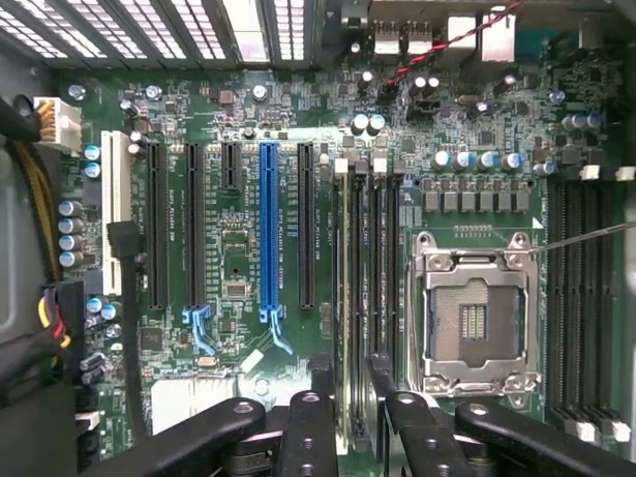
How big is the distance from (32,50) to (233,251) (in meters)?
0.140

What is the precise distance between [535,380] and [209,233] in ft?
0.671

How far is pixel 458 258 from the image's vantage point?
0.752ft

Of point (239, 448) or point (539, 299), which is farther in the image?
point (539, 299)

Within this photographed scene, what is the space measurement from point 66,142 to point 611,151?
303 mm

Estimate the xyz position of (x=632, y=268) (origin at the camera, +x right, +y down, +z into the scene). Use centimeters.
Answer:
(18.3, 1.7, 23.3)

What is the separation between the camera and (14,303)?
0.650ft

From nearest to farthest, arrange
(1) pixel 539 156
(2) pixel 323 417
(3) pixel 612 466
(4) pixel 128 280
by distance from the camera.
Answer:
1. (3) pixel 612 466
2. (2) pixel 323 417
3. (4) pixel 128 280
4. (1) pixel 539 156

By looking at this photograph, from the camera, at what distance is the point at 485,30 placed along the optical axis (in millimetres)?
201

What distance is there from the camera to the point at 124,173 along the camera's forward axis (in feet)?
0.708

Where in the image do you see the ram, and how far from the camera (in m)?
(345, 287), 0.228 m

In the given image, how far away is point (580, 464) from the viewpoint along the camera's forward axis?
77 millimetres

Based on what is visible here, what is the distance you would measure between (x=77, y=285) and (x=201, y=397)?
9.0 cm

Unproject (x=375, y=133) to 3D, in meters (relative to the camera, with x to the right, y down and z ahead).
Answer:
(0.032, -0.059, 0.228)

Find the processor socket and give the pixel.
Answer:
(474, 318)

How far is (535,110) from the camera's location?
232 mm

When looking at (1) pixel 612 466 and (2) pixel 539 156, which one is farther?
(2) pixel 539 156

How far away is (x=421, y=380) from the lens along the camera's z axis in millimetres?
228

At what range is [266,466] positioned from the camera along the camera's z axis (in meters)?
0.093
